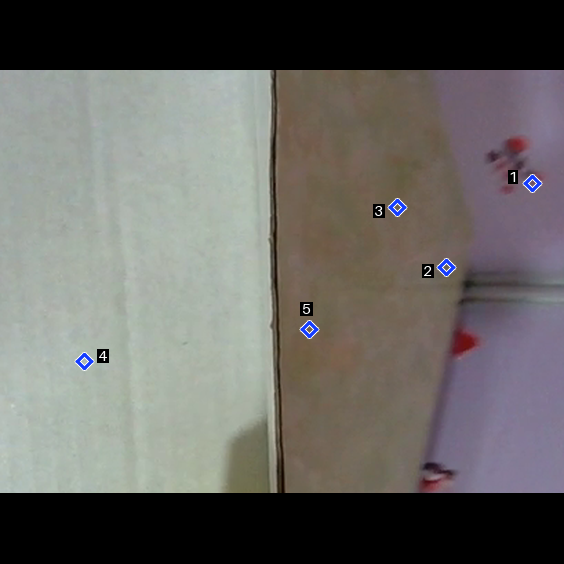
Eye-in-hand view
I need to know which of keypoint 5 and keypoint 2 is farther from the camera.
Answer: Keypoint 2
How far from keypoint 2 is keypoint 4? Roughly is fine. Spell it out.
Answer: Forty-five centimetres
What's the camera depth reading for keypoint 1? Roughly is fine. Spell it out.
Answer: Fifty-five centimetres
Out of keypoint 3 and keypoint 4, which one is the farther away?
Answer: Keypoint 3
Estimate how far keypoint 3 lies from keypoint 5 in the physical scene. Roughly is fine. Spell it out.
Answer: Sixteen centimetres
